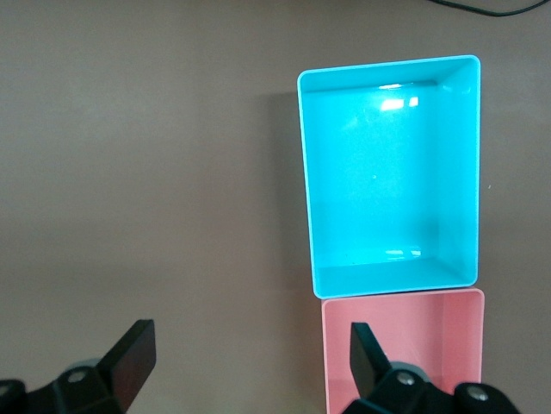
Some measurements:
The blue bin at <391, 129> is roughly 25 centimeters across.
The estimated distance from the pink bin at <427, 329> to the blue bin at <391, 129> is 37 centimeters.
